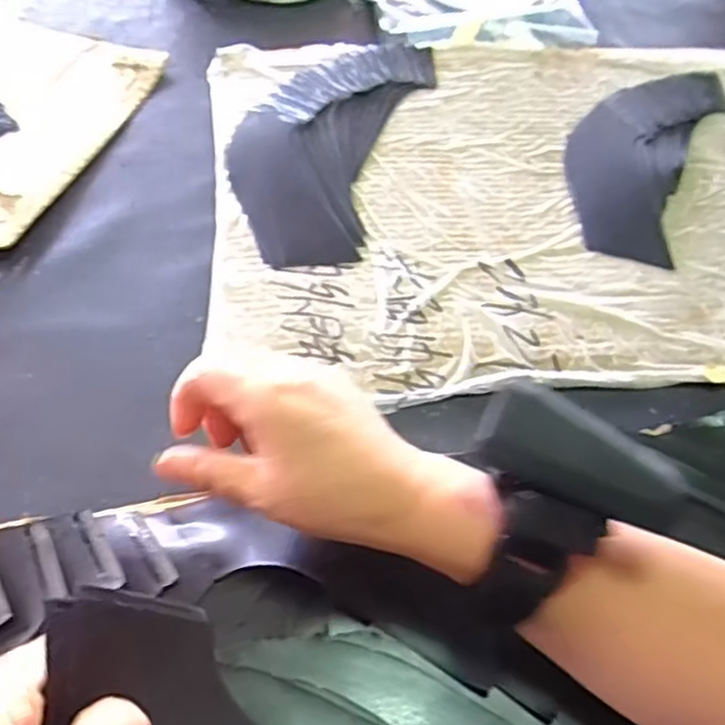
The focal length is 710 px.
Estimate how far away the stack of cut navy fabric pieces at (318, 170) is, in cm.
51.9
